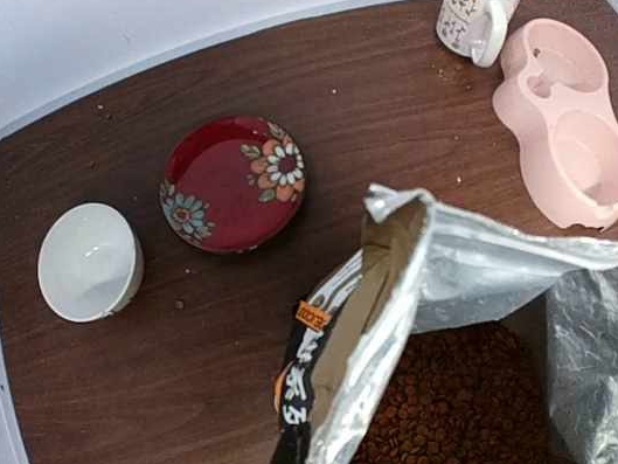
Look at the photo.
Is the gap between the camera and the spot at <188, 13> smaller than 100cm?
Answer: yes
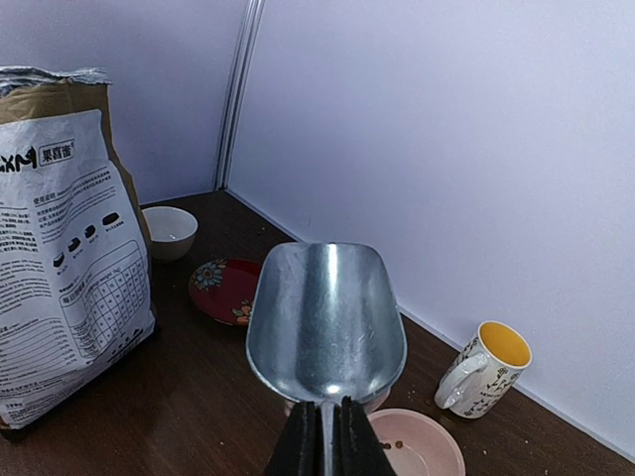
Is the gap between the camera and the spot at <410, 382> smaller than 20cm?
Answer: no
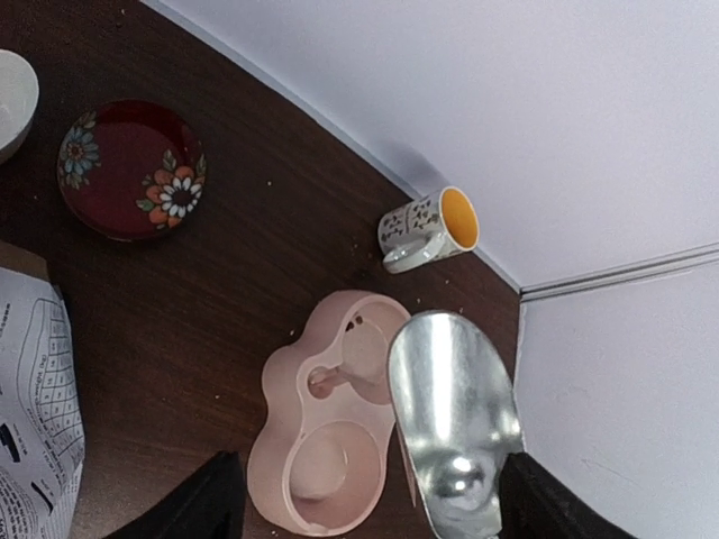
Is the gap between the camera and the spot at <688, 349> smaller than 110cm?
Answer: yes
